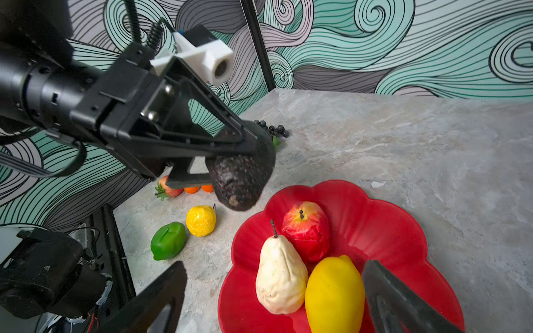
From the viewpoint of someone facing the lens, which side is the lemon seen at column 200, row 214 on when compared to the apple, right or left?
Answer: right
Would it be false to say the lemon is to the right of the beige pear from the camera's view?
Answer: yes
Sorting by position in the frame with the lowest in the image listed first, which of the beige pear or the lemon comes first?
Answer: the beige pear
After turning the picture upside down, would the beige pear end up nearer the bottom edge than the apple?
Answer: no
